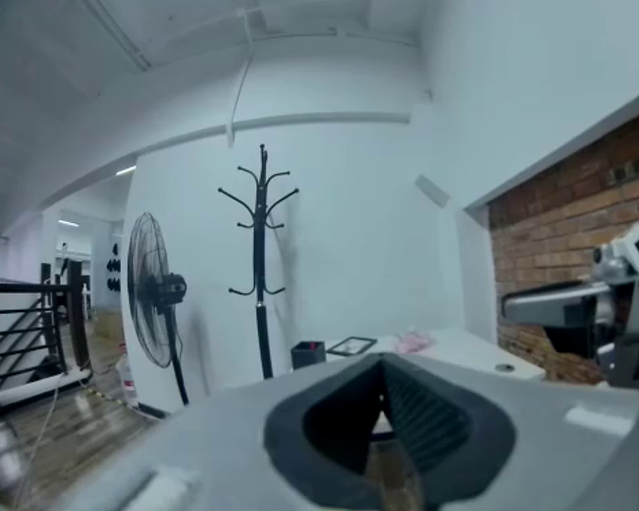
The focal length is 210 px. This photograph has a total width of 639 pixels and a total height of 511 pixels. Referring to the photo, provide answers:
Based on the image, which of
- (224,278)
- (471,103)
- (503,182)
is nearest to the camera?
(503,182)

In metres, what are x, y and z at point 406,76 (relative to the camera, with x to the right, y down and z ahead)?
(0.572, -1.359, 1.153)

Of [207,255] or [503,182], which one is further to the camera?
[207,255]

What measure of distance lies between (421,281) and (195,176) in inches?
64.66

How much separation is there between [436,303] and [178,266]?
1626 millimetres

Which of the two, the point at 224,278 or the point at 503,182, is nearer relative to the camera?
the point at 503,182

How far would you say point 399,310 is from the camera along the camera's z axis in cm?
106.9

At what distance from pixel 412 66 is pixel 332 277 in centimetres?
171.5

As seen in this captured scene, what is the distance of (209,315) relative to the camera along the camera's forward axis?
1241 millimetres

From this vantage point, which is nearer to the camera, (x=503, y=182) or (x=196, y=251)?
(x=503, y=182)

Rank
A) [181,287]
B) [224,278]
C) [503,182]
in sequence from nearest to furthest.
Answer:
[503,182], [181,287], [224,278]

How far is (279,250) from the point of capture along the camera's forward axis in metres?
1.211

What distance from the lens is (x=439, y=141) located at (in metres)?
0.984

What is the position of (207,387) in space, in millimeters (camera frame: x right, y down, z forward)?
(-759, 835, 1201)

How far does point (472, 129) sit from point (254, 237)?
119.7 centimetres

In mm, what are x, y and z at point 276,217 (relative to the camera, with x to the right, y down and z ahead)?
(-258, -224, 1234)

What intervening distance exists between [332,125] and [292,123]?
0.274 metres

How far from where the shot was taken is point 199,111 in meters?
1.387

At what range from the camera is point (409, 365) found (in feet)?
0.286

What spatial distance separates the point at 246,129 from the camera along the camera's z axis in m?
1.348

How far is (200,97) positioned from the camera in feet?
4.634

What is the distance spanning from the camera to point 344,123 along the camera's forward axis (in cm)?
124.1

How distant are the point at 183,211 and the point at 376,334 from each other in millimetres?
1470
